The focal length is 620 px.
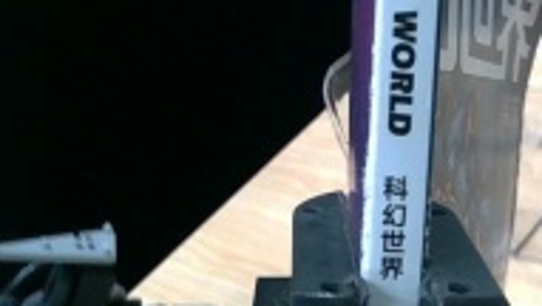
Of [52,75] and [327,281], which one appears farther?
[52,75]

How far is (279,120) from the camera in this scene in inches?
72.30

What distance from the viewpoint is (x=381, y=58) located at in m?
0.08

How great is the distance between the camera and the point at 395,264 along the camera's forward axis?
0.08 m

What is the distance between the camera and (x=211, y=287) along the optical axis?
0.54m

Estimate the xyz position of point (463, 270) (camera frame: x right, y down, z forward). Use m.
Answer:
(0.027, 0.016, 0.083)

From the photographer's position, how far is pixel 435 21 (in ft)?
0.25

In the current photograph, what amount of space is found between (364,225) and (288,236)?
1.529 feet

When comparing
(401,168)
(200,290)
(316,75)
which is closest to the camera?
(401,168)

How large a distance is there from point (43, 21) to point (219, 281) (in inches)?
40.43

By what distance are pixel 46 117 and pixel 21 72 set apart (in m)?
0.11

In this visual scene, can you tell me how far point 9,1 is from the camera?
4.372 feet

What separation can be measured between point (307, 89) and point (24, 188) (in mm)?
868

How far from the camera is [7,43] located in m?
1.34

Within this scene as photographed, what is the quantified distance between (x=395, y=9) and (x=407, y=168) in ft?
0.06

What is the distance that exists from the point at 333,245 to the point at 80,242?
0.32 m

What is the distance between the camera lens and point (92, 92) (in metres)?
1.46

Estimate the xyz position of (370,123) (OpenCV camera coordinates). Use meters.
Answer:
(0.013, -0.004, 0.078)

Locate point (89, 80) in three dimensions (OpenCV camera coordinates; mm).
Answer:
(-410, -162, 1454)

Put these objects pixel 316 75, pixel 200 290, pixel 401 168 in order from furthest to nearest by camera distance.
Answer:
pixel 316 75 > pixel 200 290 > pixel 401 168

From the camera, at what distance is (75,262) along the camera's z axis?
378 millimetres

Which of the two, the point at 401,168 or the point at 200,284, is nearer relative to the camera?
the point at 401,168
